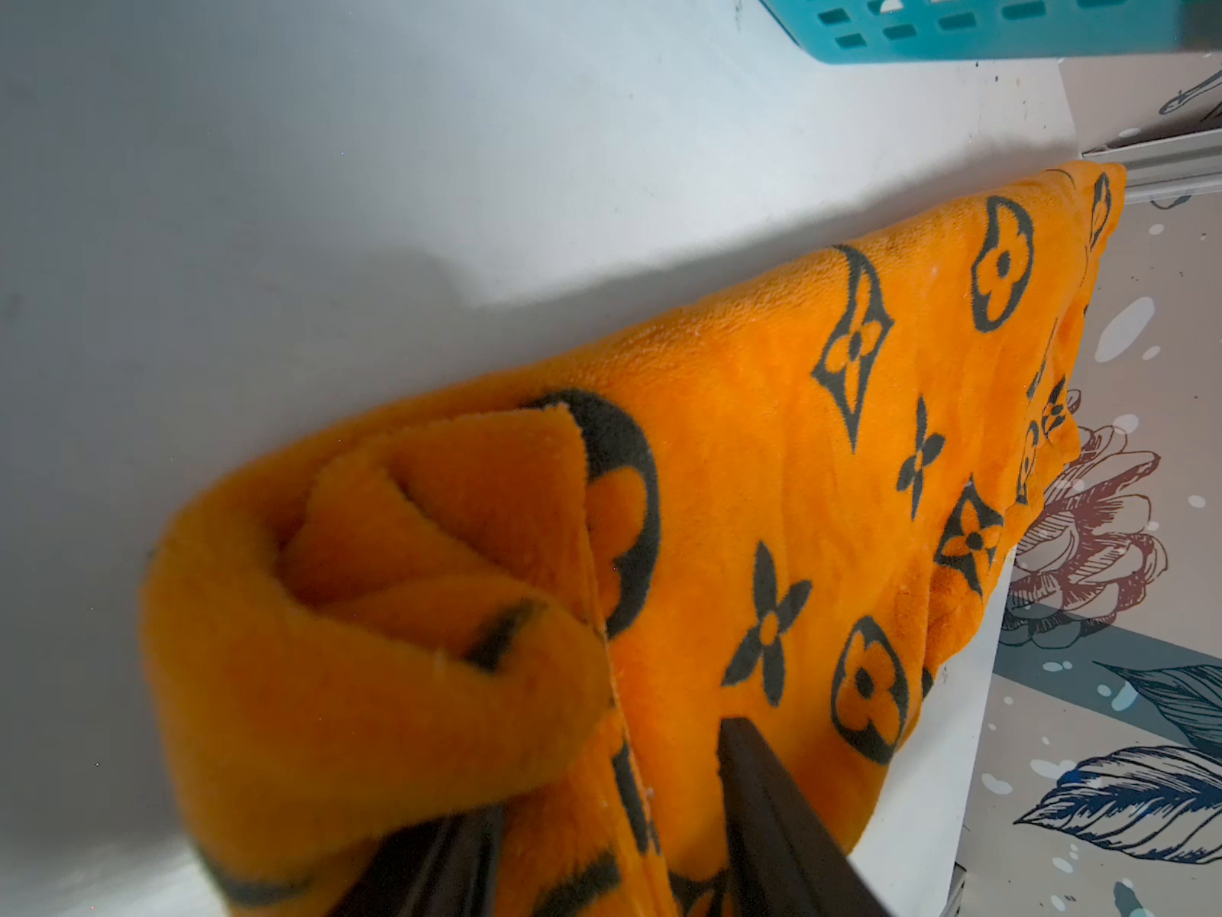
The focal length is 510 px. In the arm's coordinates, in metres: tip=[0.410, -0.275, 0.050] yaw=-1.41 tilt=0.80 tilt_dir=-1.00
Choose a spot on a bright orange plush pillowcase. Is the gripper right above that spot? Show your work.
Bright orange plush pillowcase: at (802, 476)
Going straight down, the gripper lands at: (517, 662)
Offset right in the image ≈ 0.095 m
Offset up in the image ≈ 0.029 m
Image right, in the arm's axes = (cos(yaw), sin(yaw)) = (cos(-1.41), sin(-1.41)) = (0.160, -0.987)
Image up, in the arm's axes = (-sin(yaw), cos(yaw)) = (0.987, 0.160)
Move = offset right × image right + offset up × image up = 0.095 × (0.160, -0.987) + 0.029 × (0.987, 0.160) = (0.044, -0.089) m
Goal = tip + move = (0.410, -0.275) + (0.044, -0.089) = (0.454, -0.364) m
Distance to move = √(0.044² + (-0.089)²) = 0.099 m
Lined up (within 0.02 m)? 0.099 ≥ 0.02, so no
